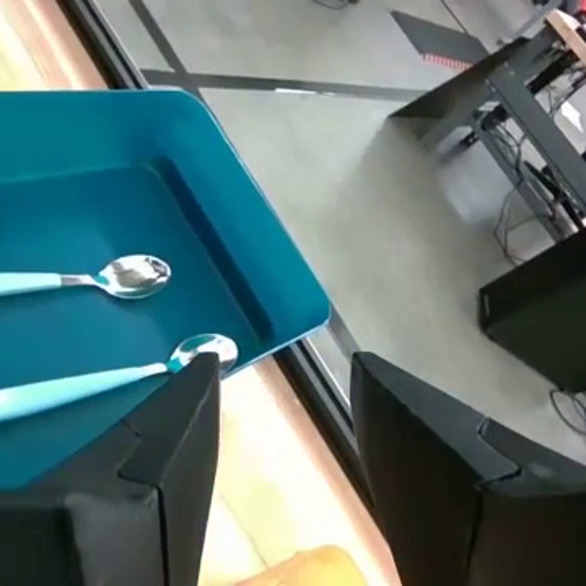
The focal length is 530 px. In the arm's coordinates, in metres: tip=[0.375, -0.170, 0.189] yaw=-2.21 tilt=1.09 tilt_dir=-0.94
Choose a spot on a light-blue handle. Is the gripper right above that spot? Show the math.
Light-blue handle: at (17, 401)
Going straight down, the gripper lands at: (62, 549)
Offset right in the picture ~ -0.038 m
Offset up in the picture ~ 0.059 m
Picture right, in the arm's axes = (cos(yaw), sin(yaw)) = (cos(-2.21), sin(-2.21)) = (-0.597, -0.803)
Picture up, in the arm's axes = (-sin(yaw), cos(yaw)) = (0.803, -0.597)
Move = offset right * picture right + offset up * picture up = -0.038 * (-0.597, -0.803) + 0.059 * (0.803, -0.597) = (0.070, -0.005) m
Target = tip + move = (0.375, -0.170) + (0.070, -0.005) = (0.445, -0.175) m
Distance to move = sqrt(0.070**2 + (-0.005)**2) = 0.070 m
Lined up (within 0.02 m)? 0.070 >= 0.02, so no
